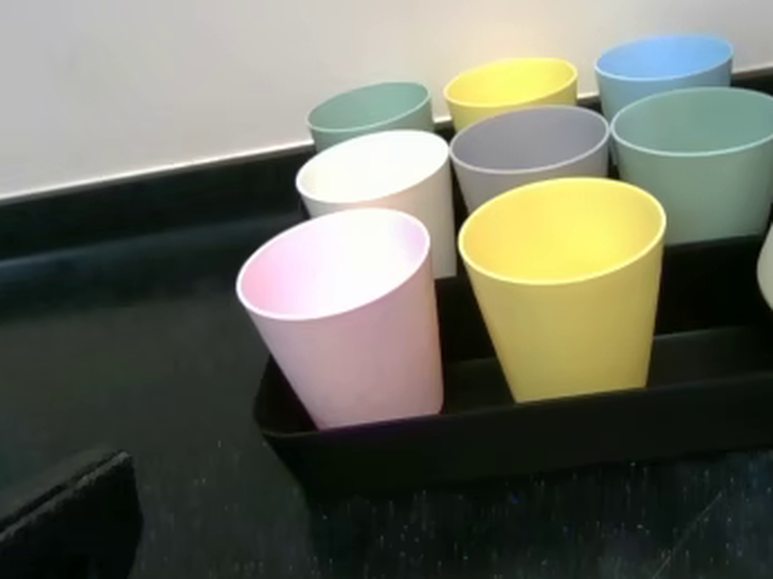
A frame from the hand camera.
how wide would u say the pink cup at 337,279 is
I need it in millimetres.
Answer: ~67 millimeters.
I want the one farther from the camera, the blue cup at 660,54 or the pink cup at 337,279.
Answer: The blue cup.
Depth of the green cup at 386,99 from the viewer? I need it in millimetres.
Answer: ~502 millimeters.
